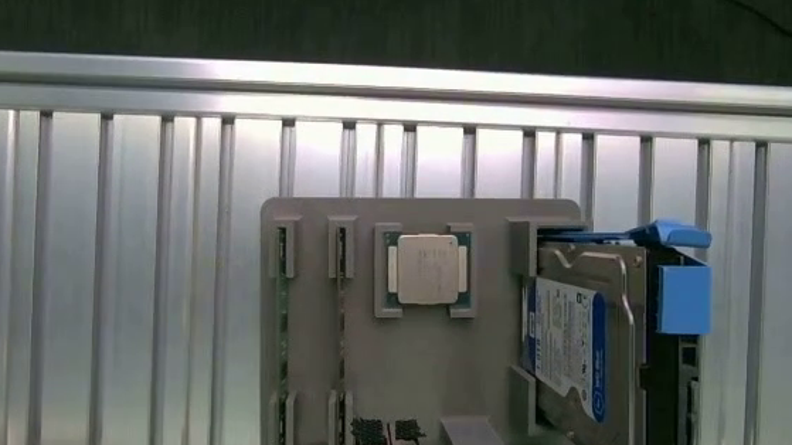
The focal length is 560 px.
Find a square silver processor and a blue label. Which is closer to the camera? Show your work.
Square silver processor: at (425, 257), depth ~ 34.7 cm
Blue label: at (598, 318), depth ~ 25.1 cm
Compare the depths: 25.1 < 34.7
Closer to the camera: blue label
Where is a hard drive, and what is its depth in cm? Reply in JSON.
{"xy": [618, 379], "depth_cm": 23.2}
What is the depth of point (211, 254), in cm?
36.5
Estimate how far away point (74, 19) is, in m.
1.203
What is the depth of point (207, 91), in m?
0.368
